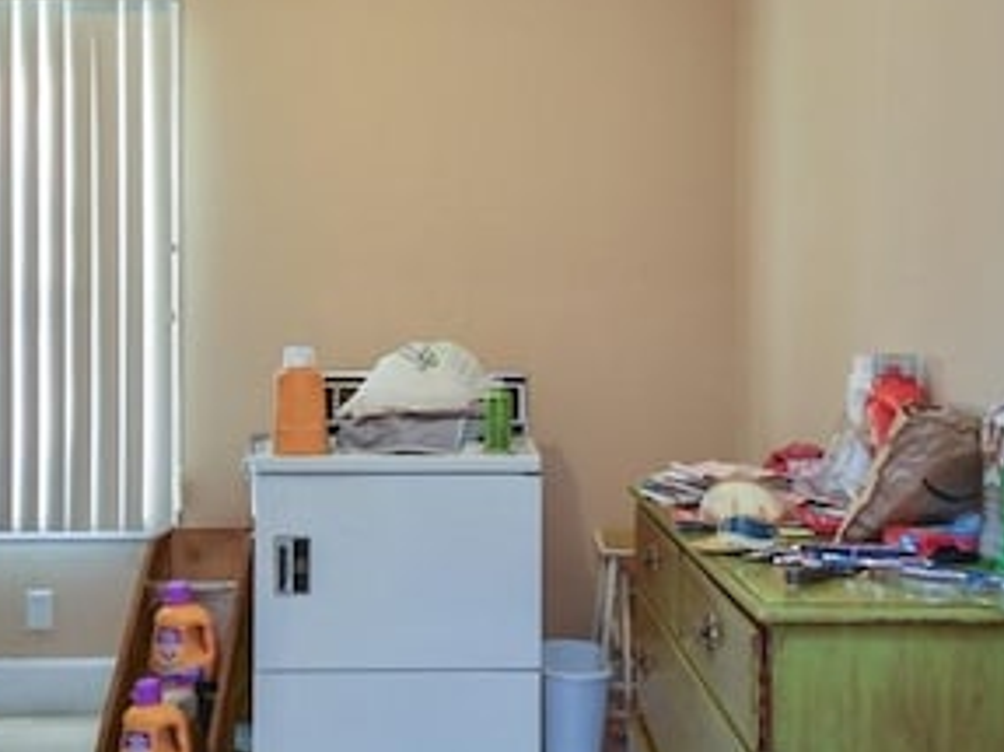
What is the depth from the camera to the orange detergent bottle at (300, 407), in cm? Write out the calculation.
Opposite edges: (302, 346), (299, 455)
True size across the line of sight ~ 26.9 cm
Size in the image = sqrt((302 - 299)**2 + (455 - 346)**2) = 109 px
Focal length ~ 1160 px
Distance from the camera = focal length * true size / size in the image = 1160 * 26.9 / 109 = 286.3 cm
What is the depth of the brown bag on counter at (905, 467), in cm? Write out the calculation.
Opposite edges: (849, 506), (981, 506)
True size across the line of sight ~ 18.0 cm
Size in the image = 981 - 849 = 132 px
Distance from the camera = focal length * true size / size in the image = 1160 * 18.0 / 132 = 158.2 cm
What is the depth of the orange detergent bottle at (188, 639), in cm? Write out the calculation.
Opposite edges: (184, 580), (184, 680)
True size across the line of sight ~ 28.0 cm
Size in the image = 680 - 580 = 100 px
Distance from the camera = focal length * true size / size in the image = 1160 * 28.0 / 100 = 324.8 cm
